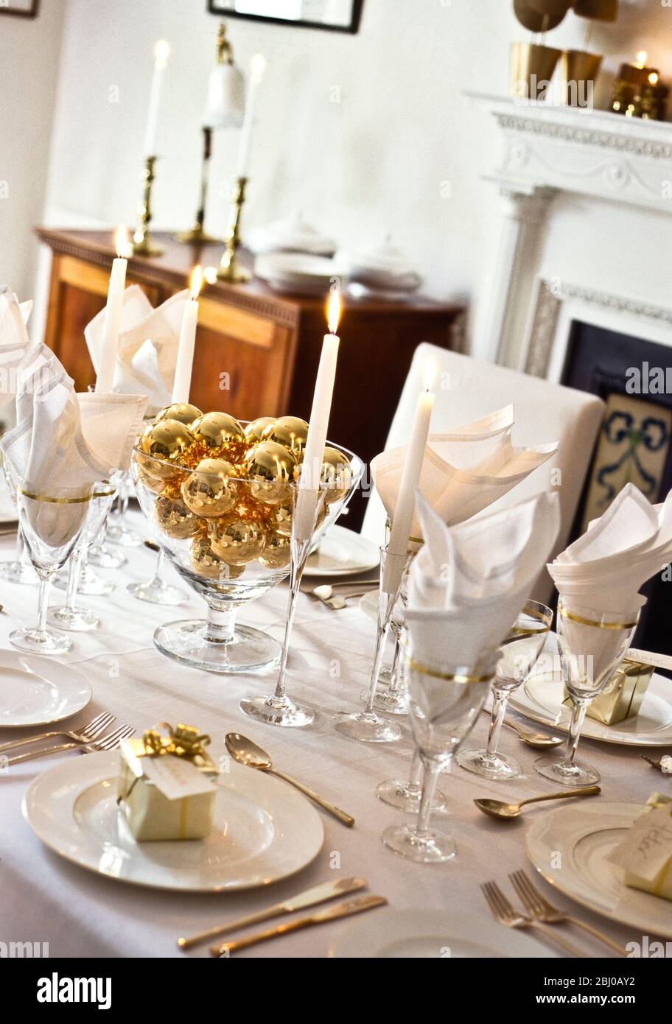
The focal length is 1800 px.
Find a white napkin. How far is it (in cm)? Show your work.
Position in the image: (463, 469)
Edge pixels: (379, 493), (555, 444)
Size in the image = √((555 − 379)² + (493 − 444)²) = 183 px
Actual size ≈ 19.9 cm
Depth = focal length × actual size / size in the image = 1800 × 19.9 / 183 = 195.7 cm
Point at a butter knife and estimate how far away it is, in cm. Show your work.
Position in the image: (280, 910)
Edge pixels: (177, 944), (364, 879)
Size in the image = √((364 − 177)² + (944 − 879)²) = 198 px
Actual size ≈ 16.5 cm
Depth = focal length × actual size / size in the image = 1800 × 16.5 / 198 = 150.0 cm
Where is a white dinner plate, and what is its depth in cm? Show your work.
Position in the image: (206, 864)
Edge pixels: (23, 813), (320, 844)
Size in the image = √((320 − 23)² + (844 − 813)²) = 299 px
Actual size ≈ 25.8 cm
Depth = focal length × actual size / size in the image = 1800 × 25.8 / 299 = 155.3 cm
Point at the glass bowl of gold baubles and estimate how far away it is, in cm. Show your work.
Position in the image: (228, 520)
Edge pixels: (217, 670), (236, 420)
Size in the image = √((236 − 217)² + (670 − 420)²) = 251 px
Actual size ≈ 26.6 cm
Depth = focal length × actual size / size in the image = 1800 × 26.6 / 251 = 190.8 cm
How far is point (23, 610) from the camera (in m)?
1.976
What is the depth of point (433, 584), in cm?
155.2
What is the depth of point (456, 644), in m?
1.518
